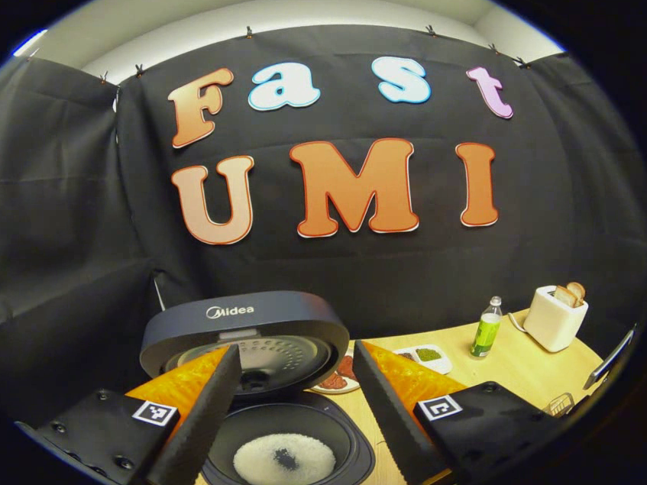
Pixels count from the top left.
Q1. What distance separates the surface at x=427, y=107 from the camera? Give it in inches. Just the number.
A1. 22

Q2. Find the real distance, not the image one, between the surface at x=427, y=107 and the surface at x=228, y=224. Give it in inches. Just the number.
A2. 30

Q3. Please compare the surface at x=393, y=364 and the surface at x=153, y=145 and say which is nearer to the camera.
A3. surface at x=393, y=364

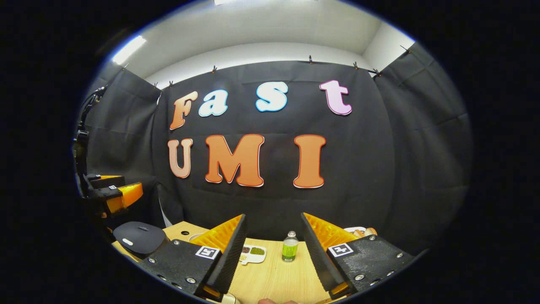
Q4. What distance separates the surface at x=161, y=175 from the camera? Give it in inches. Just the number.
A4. 33

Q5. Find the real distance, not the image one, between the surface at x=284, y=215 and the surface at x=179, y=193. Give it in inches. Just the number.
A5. 29

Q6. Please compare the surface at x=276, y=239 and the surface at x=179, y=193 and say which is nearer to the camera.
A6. surface at x=276, y=239

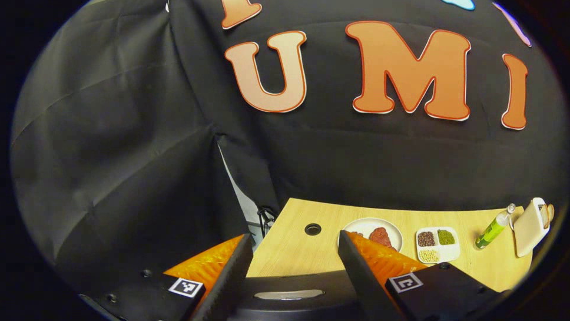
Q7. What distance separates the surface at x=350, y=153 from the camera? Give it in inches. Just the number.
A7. 24

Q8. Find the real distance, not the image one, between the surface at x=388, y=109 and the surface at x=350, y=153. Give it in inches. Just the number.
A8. 8

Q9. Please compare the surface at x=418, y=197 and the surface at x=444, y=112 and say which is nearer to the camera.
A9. surface at x=444, y=112

